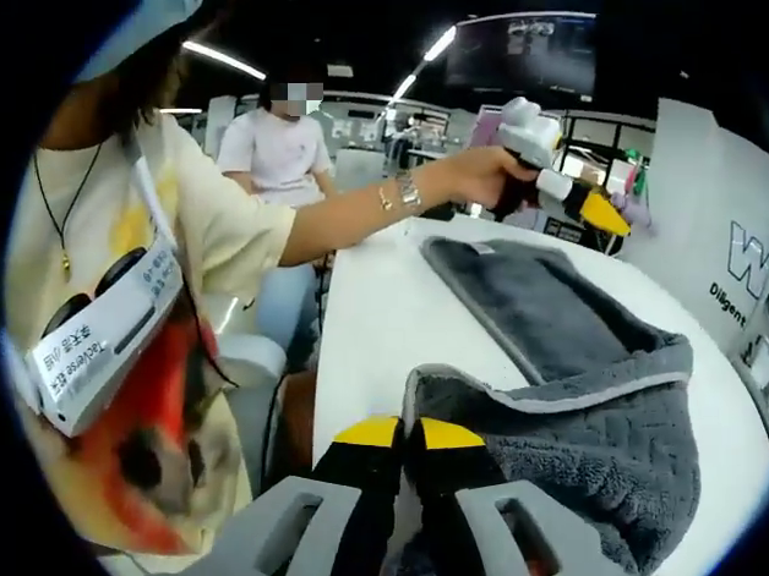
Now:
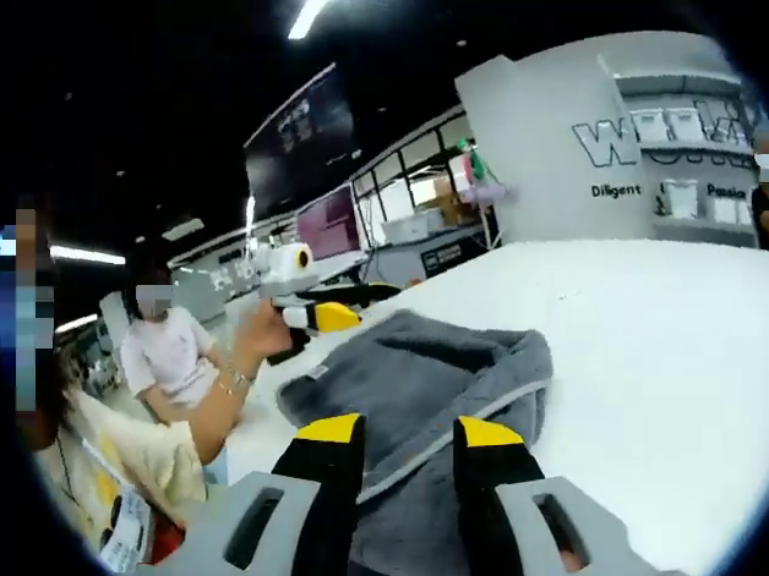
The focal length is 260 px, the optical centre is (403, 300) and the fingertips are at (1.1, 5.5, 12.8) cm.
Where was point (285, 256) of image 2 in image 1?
[551, 127]
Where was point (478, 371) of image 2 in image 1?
[630, 351]
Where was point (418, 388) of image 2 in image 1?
[580, 329]
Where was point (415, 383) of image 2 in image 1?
[578, 323]
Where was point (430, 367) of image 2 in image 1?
[591, 318]
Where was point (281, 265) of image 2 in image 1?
[543, 131]
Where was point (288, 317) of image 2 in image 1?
[545, 178]
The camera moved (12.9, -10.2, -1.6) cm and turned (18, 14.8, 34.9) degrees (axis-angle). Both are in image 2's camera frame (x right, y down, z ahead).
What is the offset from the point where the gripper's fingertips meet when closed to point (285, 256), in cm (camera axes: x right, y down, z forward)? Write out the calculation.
Match in image 1: (551, 127)
Lens distortion: too large to triangulate
Depth ~ 30.3 cm
Right of the camera ~ -14.9 cm
Down from the camera ~ -5.7 cm
From the fingertips = (right, down, depth) - fingertips = (-14.9, -5.7, 30.3) - (1.1, 5.5, 12.8) = (-16.0, -11.2, 17.5) cm
Would the fingertips close on that exact spot? no
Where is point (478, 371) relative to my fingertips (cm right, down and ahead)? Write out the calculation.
Match in image 1: (630, 351)
Lens distortion: too large to triangulate
Depth ~ 30.5 cm
Right of the camera ~ 9.3 cm
Down from the camera ~ 8.7 cm
From the fingertips = (right, down, depth) - fingertips = (9.3, 8.7, 30.5) - (1.1, 5.5, 12.8) = (8.2, 3.2, 17.7) cm
Would the fingertips close on that exact spot? no
